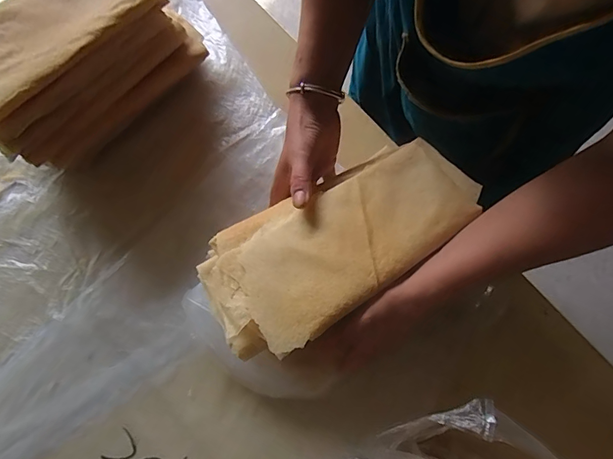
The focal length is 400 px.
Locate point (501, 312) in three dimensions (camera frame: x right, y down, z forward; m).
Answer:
(0.273, 0.117, 0.541)

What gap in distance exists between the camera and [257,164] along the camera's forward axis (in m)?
0.62

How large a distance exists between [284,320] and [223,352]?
0.578 feet

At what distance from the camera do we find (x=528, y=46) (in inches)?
9.16

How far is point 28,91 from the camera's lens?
47.9 centimetres

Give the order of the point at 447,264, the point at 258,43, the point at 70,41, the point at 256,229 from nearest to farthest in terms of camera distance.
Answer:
the point at 447,264 < the point at 256,229 < the point at 70,41 < the point at 258,43

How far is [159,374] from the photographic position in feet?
1.77

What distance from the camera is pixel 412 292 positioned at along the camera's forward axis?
38.3 centimetres

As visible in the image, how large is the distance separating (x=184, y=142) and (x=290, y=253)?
1.073ft

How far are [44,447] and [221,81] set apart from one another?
566 mm

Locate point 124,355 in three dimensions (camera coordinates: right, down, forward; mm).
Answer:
(-241, 170, 552)

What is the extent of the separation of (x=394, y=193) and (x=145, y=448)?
1.453 feet

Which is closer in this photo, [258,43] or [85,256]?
[85,256]

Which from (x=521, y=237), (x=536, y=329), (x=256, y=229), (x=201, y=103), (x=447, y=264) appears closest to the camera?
(x=521, y=237)

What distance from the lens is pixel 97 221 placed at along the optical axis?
60.1cm

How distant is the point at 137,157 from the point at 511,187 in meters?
0.55

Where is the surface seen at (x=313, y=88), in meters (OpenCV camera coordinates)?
(0.010, -0.147, 0.432)

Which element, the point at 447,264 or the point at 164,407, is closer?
the point at 447,264

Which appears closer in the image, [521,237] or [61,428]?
[521,237]

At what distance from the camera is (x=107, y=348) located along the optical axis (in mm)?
556

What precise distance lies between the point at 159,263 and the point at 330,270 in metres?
0.30

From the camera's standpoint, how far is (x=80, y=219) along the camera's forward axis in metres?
0.60

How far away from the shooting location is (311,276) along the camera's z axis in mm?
394
